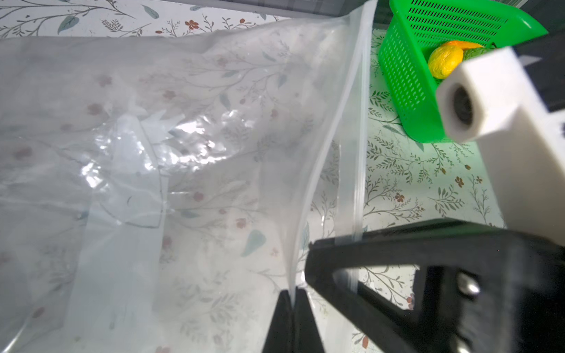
i need the depth for the surface at column 23, row 43
In mm, please. Leave out the unit. -> 281
i need the depth for the surface at column 161, row 292
In mm, please. Leave out the unit. -> 230
i need the depth for the surface at column 537, row 100
In mm, please. Leave out the unit. -> 80
i need the depth for the surface at column 277, row 322
In mm, please. Leave out the unit. -> 76
i need the depth for the surface at column 426, row 89
In mm, please. Leave out the unit. -> 307
i need the depth for the surface at column 503, row 30
In mm, please. Leave out the unit. -> 451
What's the camera depth reading for the surface at column 241, row 306? In mm, please. Leave out the unit. -> 241
